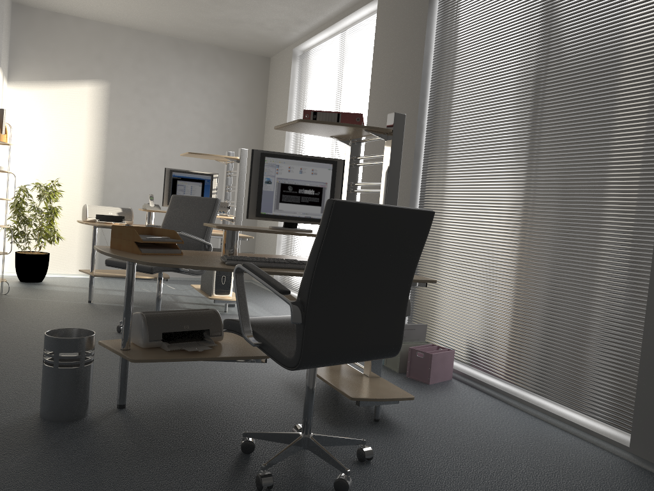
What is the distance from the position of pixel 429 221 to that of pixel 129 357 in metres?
1.47

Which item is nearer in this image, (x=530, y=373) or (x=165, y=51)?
(x=530, y=373)

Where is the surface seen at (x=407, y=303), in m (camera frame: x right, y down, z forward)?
(0.31, 0.22, 2.18)

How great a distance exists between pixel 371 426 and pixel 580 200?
1.61 m

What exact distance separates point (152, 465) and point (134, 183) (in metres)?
5.30

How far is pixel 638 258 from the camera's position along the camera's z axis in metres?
2.70

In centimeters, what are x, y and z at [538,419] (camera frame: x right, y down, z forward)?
(113, 93, 304)

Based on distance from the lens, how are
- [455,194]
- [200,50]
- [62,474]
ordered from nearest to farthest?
[62,474] → [455,194] → [200,50]

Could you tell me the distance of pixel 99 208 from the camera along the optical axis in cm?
529

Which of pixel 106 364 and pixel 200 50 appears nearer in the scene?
pixel 106 364

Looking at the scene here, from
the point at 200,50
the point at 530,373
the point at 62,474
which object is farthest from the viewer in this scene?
the point at 200,50

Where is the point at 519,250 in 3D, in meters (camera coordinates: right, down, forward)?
(1.15, 0.03, 3.39)

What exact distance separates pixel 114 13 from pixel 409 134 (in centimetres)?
389

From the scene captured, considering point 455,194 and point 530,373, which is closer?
point 530,373

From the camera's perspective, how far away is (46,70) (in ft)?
21.0

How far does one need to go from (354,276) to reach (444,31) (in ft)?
9.50

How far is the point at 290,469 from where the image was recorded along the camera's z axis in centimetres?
220

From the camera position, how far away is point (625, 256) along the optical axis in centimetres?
276

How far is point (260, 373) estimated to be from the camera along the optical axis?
345 centimetres

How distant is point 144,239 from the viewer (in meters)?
2.64

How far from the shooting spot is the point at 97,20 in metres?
6.56

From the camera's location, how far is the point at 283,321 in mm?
2309

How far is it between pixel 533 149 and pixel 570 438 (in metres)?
1.61
